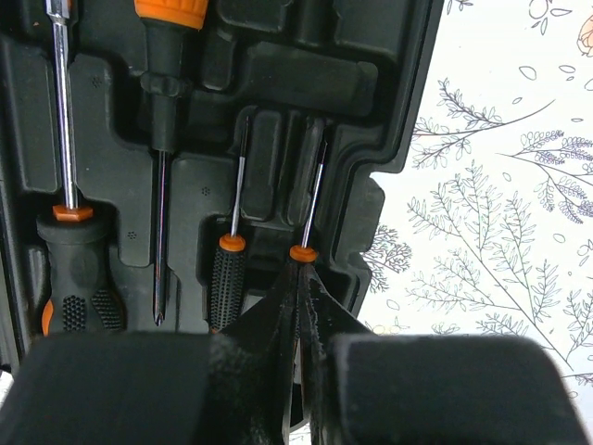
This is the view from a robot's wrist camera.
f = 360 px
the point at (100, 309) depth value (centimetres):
15.4
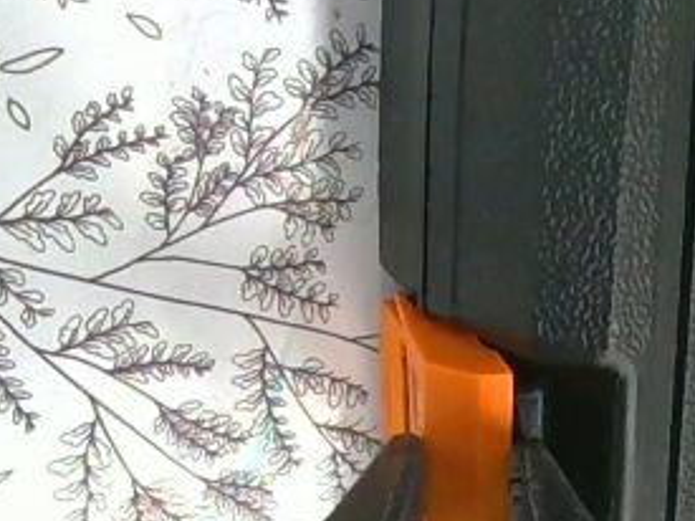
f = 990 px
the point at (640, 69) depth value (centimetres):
12.3
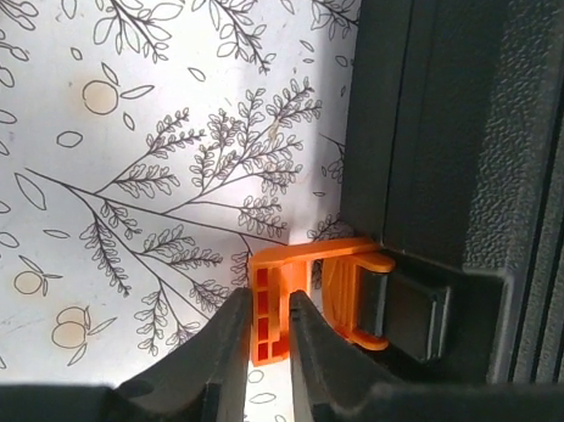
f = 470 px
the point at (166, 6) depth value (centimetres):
13.0
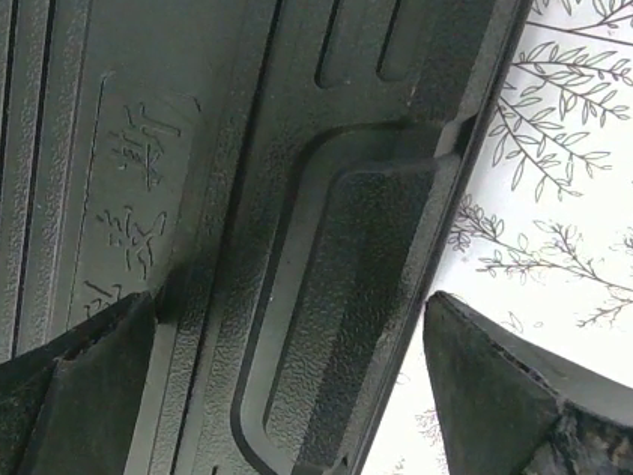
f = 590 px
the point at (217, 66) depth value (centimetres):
12.9
